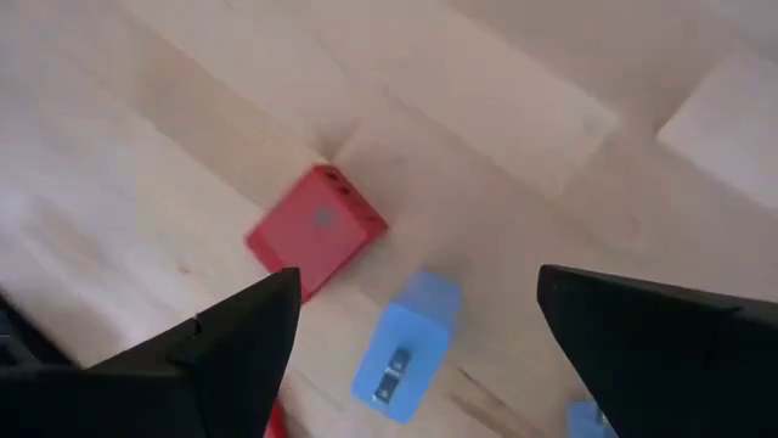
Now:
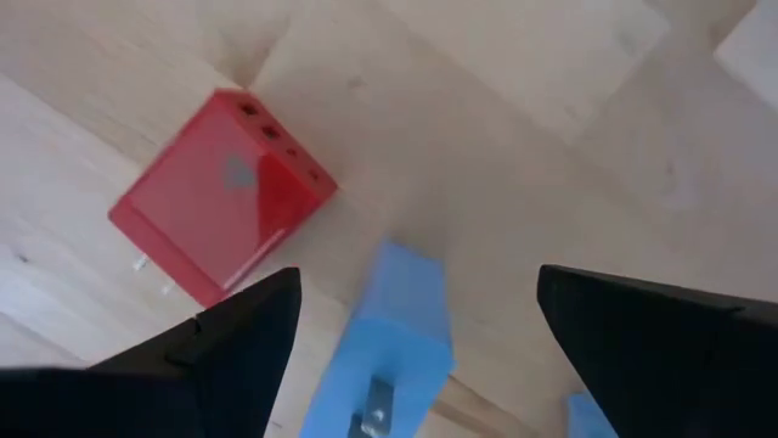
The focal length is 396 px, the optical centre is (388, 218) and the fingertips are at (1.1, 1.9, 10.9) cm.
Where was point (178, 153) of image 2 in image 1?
[288, 204]
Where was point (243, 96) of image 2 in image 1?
[329, 168]
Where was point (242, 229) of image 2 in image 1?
[322, 254]
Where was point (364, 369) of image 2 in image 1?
[392, 344]
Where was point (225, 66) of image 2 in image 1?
[318, 148]
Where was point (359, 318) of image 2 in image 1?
[390, 310]
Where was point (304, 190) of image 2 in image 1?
[363, 229]
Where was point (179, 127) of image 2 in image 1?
[289, 187]
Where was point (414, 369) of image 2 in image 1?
[425, 346]
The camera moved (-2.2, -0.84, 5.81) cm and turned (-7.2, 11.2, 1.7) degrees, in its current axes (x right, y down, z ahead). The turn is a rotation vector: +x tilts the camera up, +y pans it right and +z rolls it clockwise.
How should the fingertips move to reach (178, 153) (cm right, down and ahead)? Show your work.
Same point in image 1: (288, 204)
Lens distortion: small, but there's too little parallax to triangulate reliably
Depth by eye ≈ 11.5 cm
Right of the camera = (x - centre x) · depth / focal length = (178 - 388) · 11.5 / 396 = -6.1 cm
Down from the camera = (y - centre y) · depth / focal length = (153 - 218) · 11.5 / 396 = -1.9 cm
From the fingertips = (right, down, depth) - fingertips = (-6.1, -1.9, 11.5) - (1.1, 1.9, 10.9) = (-7.2, -3.8, 0.6) cm
Would the fingertips close on that exact spot? no
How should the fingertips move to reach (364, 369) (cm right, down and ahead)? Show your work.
Same point in image 1: (392, 344)
Lens distortion: small
Corrected for the turn = (392, 344) rotated by (7.2, -11.2, -1.7) degrees = (318, 293)
Parallax in y = 293 - 369 = -76 px
Pixels from centre = 293 - 218 = 75 px
Depth = (focal length · move down - pixels from centre · move ahead) / parallax = (396 · (-0.84) - 75 · 5.81) / (-76) = (-332.64 - 435.75) / (-76) = -768.39 / (-76) = 10.1 cm
Right of the camera = (x - centre x) · depth / focal length = (364 - 388) · 10.1 / 396 = -0.6 cm
Down from the camera = (y - centre y) · depth / focal length = (369 - 218) · 10.1 / 396 = 3.9 cm
From the fingertips = (right, down, depth) - fingertips = (-0.6, 3.9, 10.1) - (1.1, 1.9, 10.9) = (-1.7, 2.0, -0.8) cm
Would the fingertips close on that exact spot? maybe
